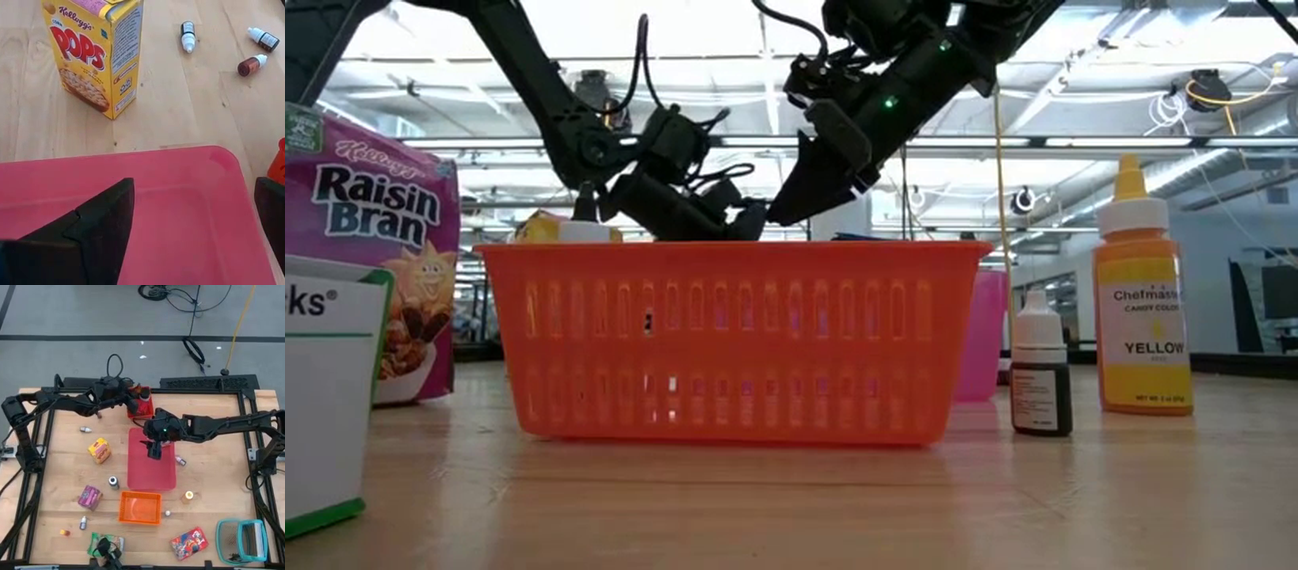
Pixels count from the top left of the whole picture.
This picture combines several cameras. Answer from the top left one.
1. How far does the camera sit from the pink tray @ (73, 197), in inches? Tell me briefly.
In this image, the depth of the pink tray @ (73, 197) is roughly 9.4in.
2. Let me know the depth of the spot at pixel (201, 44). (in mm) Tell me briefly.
In camera coordinates, the spot at pixel (201, 44) has a depth of 351mm.
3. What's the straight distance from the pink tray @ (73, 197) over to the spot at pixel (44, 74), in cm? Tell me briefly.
The real-world distance between the pink tray @ (73, 197) and the spot at pixel (44, 74) is approximately 15.2cm.
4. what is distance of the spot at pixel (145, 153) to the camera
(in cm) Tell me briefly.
The distance between the lens and the spot at pixel (145, 153) is 19.1cm.
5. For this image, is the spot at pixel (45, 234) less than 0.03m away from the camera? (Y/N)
N.
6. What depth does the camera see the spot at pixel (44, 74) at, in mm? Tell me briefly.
Relative to the camera, the spot at pixel (44, 74) sits at a depth of 306mm.
